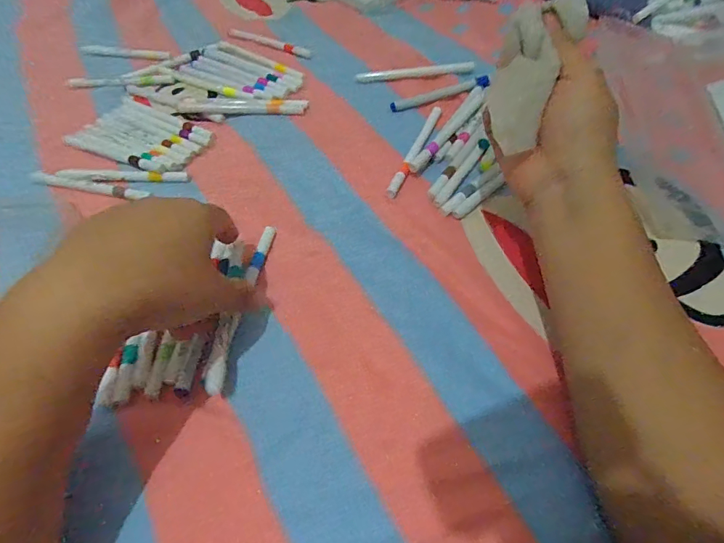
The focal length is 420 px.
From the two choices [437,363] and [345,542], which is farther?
[437,363]

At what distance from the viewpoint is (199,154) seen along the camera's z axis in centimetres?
41.4

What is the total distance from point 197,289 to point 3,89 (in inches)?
17.35

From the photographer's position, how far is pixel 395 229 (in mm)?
352

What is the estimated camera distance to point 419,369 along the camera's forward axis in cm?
27.8

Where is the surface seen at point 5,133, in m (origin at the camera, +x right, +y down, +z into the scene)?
(-0.357, -0.138, 0.425)

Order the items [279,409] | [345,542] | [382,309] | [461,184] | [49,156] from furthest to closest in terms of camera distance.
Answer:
1. [49,156]
2. [461,184]
3. [382,309]
4. [279,409]
5. [345,542]

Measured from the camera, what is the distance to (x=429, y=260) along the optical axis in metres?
0.334

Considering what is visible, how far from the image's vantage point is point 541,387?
0.280 m

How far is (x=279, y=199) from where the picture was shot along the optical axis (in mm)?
379

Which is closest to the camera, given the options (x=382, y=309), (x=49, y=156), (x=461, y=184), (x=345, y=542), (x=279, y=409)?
(x=345, y=542)

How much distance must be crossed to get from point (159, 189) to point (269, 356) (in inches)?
7.94

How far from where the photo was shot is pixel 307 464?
250 millimetres

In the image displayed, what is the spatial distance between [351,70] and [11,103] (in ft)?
1.226

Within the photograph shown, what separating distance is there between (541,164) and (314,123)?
248 millimetres

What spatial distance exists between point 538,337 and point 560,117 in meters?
0.145

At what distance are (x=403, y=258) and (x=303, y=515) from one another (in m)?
0.187

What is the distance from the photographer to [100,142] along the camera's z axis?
1.344 feet

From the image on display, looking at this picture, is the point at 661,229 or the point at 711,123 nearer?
the point at 661,229

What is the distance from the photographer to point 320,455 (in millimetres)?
253

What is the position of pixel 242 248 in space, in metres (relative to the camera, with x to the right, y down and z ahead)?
(-0.093, -0.018, 0.331)

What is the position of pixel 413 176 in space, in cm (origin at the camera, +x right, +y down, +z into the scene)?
(4.6, -8.5, 37.5)
